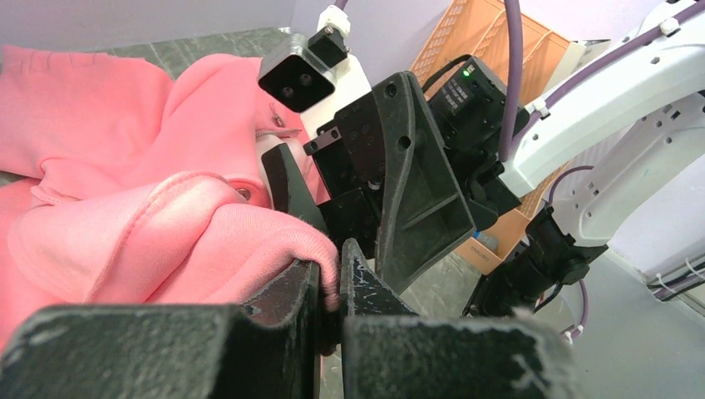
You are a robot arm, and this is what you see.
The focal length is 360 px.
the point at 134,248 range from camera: 15 centimeters
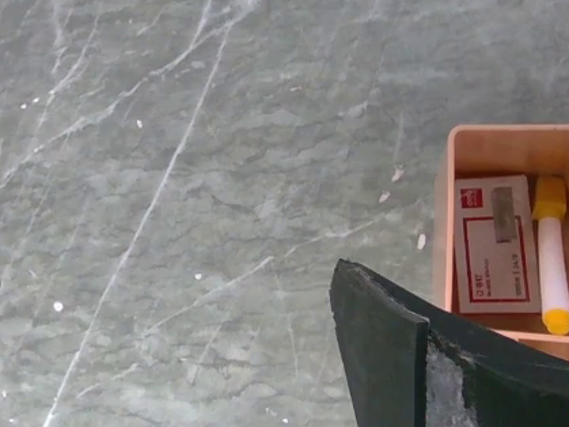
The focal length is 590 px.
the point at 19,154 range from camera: 39 centimeters
